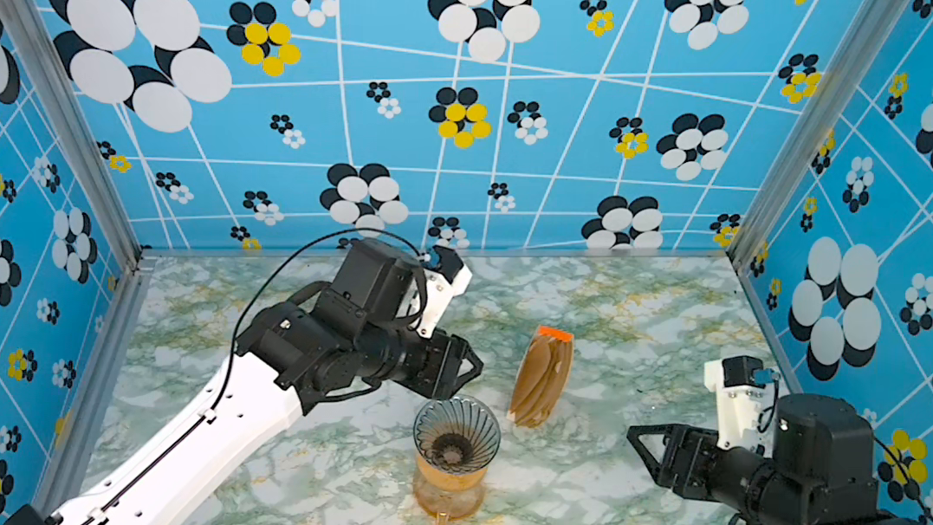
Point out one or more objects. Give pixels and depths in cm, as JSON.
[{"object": "orange glass coffee carafe", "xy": [456, 505], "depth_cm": 91.6}]
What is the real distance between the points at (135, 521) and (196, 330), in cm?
72.2
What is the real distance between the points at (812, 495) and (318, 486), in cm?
62.4
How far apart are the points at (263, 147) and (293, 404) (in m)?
0.711
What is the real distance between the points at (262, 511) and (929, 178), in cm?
99.6
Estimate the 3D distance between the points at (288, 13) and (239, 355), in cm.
62.4
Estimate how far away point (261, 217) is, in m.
1.210
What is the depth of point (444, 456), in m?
0.865
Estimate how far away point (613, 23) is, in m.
0.931
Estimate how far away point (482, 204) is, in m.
1.206
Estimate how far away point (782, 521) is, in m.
0.548
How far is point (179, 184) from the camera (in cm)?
115.9
